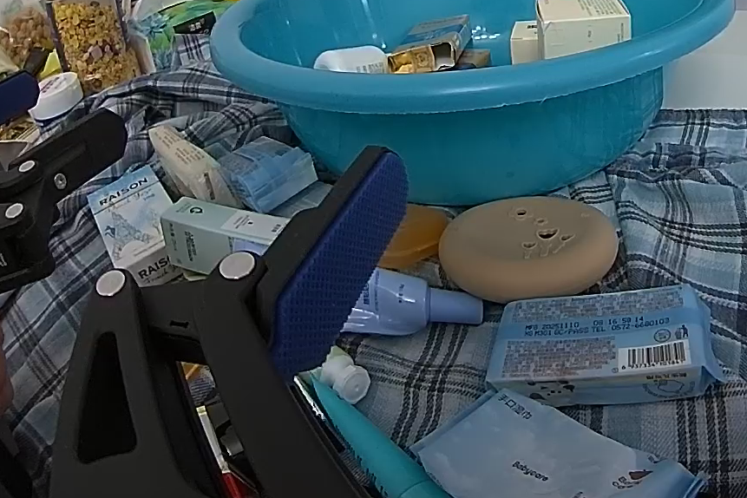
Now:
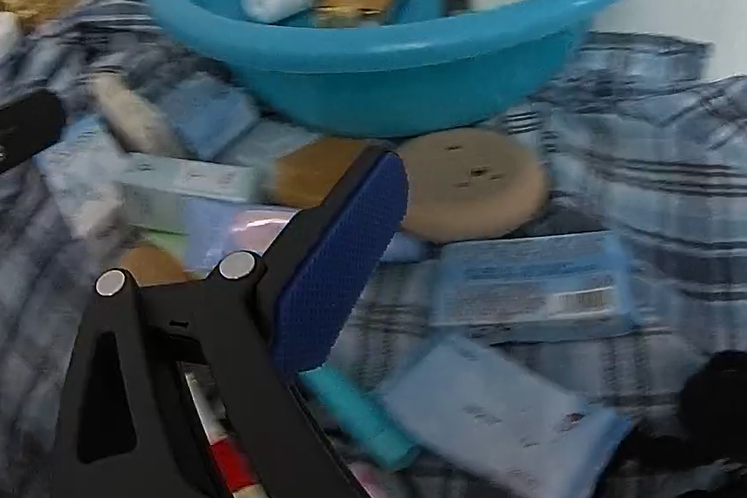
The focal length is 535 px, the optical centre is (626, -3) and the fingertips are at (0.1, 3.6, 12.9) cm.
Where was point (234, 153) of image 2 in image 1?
[290, 208]
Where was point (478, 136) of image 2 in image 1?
[548, 202]
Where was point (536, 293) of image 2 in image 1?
[601, 349]
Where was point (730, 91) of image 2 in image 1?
out of view
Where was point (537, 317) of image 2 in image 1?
[602, 373]
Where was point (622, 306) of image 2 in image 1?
[698, 360]
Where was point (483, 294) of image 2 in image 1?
[543, 350]
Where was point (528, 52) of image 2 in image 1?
[600, 118]
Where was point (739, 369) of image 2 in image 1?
out of view
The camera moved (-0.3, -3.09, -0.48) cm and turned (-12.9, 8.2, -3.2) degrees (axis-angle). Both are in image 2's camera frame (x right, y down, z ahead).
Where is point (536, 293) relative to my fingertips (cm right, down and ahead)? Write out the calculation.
Match in image 1: (601, 349)
Lens distortion: too large to triangulate
Estimated depth ≈ 18.1 cm
Right of the camera ≈ -3.5 cm
Down from the camera ≈ 11.4 cm
From the fingertips = (right, down, depth) - fingertips = (-3.5, 11.4, 18.1) - (0.1, 3.6, 12.9) = (-3.6, 7.8, 5.2) cm
If I closed now, would that point be between the fingertips? no
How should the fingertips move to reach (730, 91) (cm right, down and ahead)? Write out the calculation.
Match in image 1: out of view, so can't triangulate
Estimated depth ≈ 30.5 cm
Right of the camera ≈ 6.0 cm
Down from the camera ≈ 5.5 cm
From the fingertips = (right, down, depth) - fingertips = (6.0, 5.5, 30.5) - (0.1, 3.6, 12.9) = (5.9, 1.9, 17.6) cm
If I closed now, would that point be between the fingertips? no
